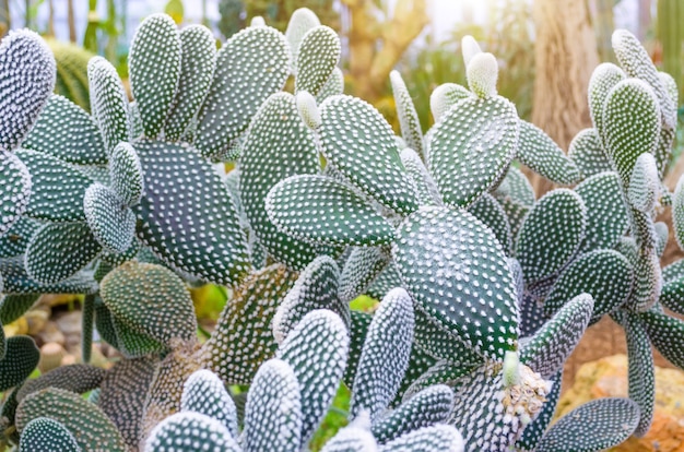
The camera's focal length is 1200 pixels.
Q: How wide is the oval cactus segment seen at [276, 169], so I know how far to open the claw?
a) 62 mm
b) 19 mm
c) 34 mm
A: a
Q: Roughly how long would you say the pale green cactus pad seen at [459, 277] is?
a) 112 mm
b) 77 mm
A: a
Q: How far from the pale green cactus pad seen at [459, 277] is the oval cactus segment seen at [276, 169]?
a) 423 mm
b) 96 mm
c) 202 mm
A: c
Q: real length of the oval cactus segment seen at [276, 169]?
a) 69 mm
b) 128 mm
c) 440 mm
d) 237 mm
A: b
